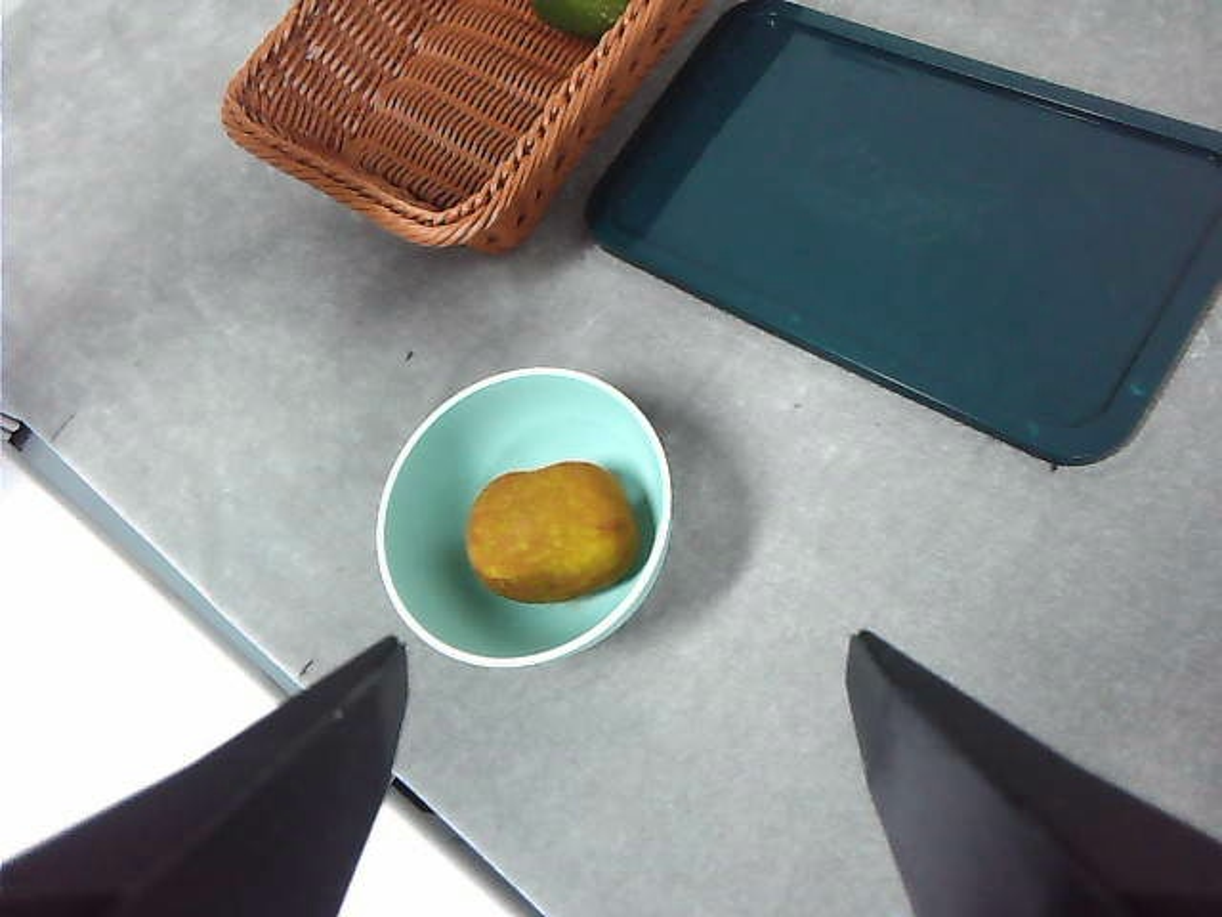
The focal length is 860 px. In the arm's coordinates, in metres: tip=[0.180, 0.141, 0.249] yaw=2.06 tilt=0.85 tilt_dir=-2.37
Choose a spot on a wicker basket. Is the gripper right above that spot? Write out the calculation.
Wicker basket: pixel (440, 115)
Spot straight below the gripper: (805, 785)
Gap right in the image ≈ -0.173 m
Gap up in the image ≈ 0.350 m
Image right, in the arm's axes = (cos(yaw), sin(yaw)) = (cos(2.06), sin(2.06)) = (-0.470, 0.883)
Image up, in the arm's axes = (-sin(yaw), cos(yaw)) = (-0.883, -0.470)
Move = gap right × image right + gap up × image up = -0.173 × (-0.470, 0.883) + 0.350 × (-0.883, -0.470) = (-0.228, -0.317) m
Goal = tip + move = (0.180, 0.141) + (-0.228, -0.317) = (-0.048, -0.176) m
Distance to move = √((-0.228)² + (-0.317)²) = 0.390 m
Lined up (within 0.02 m)? 0.390 ≥ 0.02, so no
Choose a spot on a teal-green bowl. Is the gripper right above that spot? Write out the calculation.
Teal-green bowl: pixel (524, 419)
Spot straight below the gripper: (805, 785)
Gap right in the image ≈ -0.107 m
Gap up in the image ≈ 0.149 m
Image right, in the arm's axes = (cos(yaw), sin(yaw)) = (cos(2.06), sin(2.06)) = (-0.470, 0.883)
Image up, in the arm's axes = (-sin(yaw), cos(yaw)) = (-0.883, -0.470)
Move = gap right × image right + gap up × image up = -0.107 × (-0.470, 0.883) + 0.149 × (-0.883, -0.470) = (-0.081, -0.165) m
Goal = tip + move = (0.180, 0.141) + (-0.081, -0.165) = (0.099, -0.024) m
Distance to move = √((-0.081)² + (-0.165)²) = 0.184 m
Lined up (within 0.02 m)? 0.184 ≥ 0.02, so no
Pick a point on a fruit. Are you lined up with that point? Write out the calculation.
Fruit: pixel (554, 535)
Spot straight below the gripper: (805, 785)
Gap right in the image ≈ -0.085 m
Gap up in the image ≈ 0.089 m
Image right, in the arm's axes = (cos(yaw), sin(yaw)) = (cos(2.06), sin(2.06)) = (-0.470, 0.883)
Image up, in the arm's axes = (-sin(yaw), cos(yaw)) = (-0.883, -0.470)
Move = gap right × image right + gap up × image up = -0.085 × (-0.470, 0.883) + 0.089 × (-0.883, -0.470) = (-0.039, -0.117) m
Goal = tip + move = (0.180, 0.141) + (-0.039, -0.117) = (0.141, 0.024) m
Distance to move = √((-0.039)² + (-0.117)²) = 0.123 m
Lined up (within 0.02 m)? 0.123 ≥ 0.02, so no
